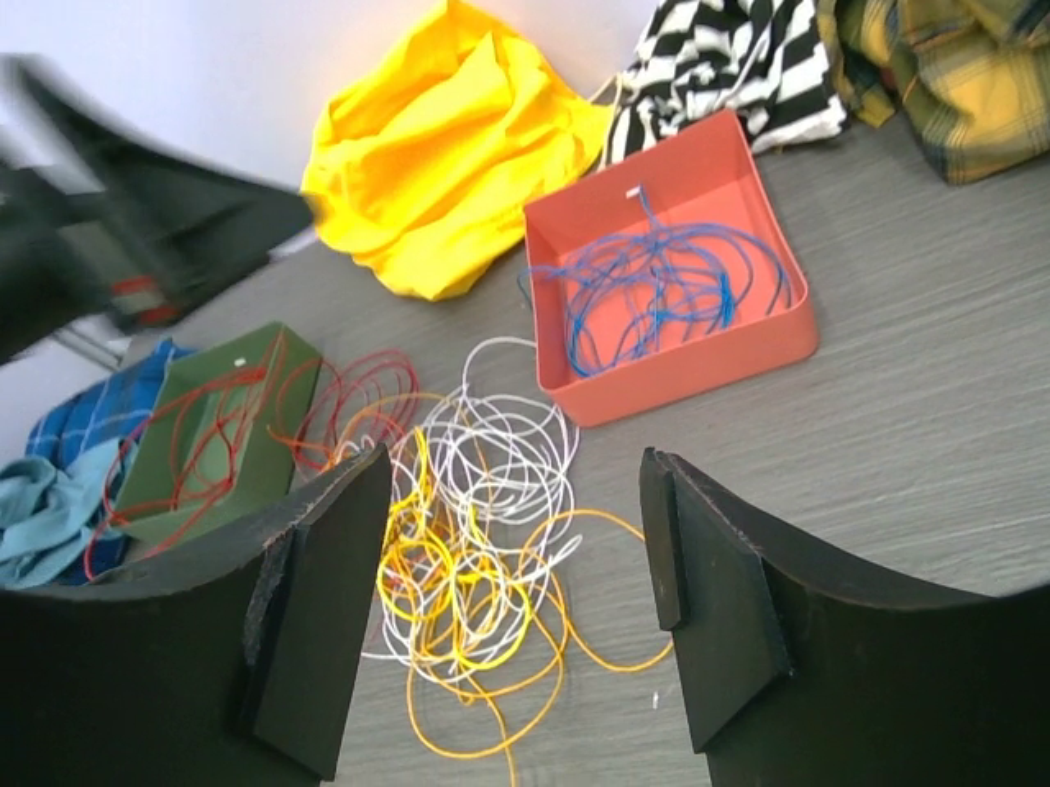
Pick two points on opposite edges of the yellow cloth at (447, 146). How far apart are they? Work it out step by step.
Physical span ≈ 28.0 cm
Endpoints: (348, 251), (539, 50)
Span in the image = sqrt((539 - 348)^2 + (251 - 50)^2) = 277 px
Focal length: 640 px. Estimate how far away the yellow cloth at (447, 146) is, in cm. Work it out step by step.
Depth = focal length * physical span / span in the image = 640 * 28.0 / 277 = 64.7 cm
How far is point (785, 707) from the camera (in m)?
0.073
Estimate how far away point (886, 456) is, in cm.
36.9
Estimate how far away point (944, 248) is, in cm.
41.6
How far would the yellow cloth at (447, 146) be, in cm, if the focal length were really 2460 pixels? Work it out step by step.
Depth = focal length * physical span / span in the image = 2460 * 28.0 / 277 = 248.7 cm
